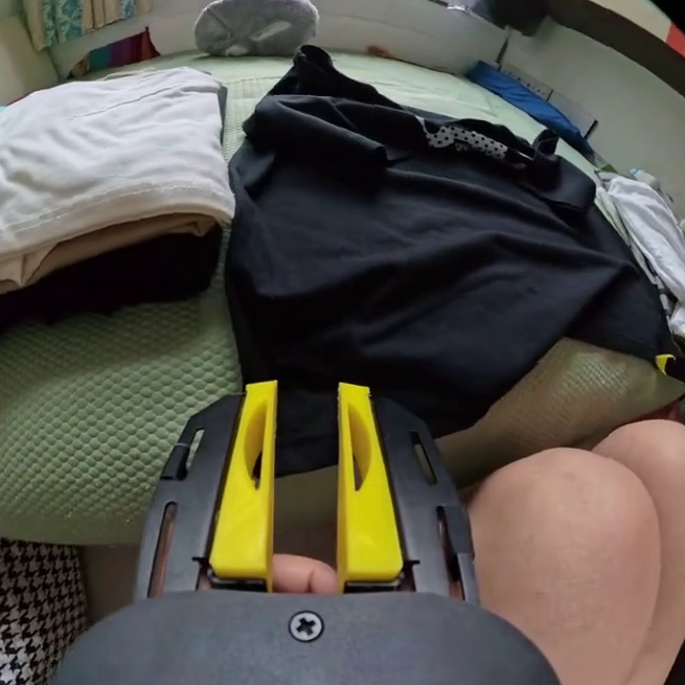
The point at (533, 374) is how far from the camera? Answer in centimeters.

Approximately 21.4cm.

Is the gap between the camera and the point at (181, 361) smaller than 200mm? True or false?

True.

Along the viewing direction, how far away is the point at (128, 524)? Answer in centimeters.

The depth is 13.9cm.

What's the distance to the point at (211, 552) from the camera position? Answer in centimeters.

Roughly 5.3cm from the viewpoint.

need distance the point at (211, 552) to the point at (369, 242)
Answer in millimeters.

Somewhere around 230mm.

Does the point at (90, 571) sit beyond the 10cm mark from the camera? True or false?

True.

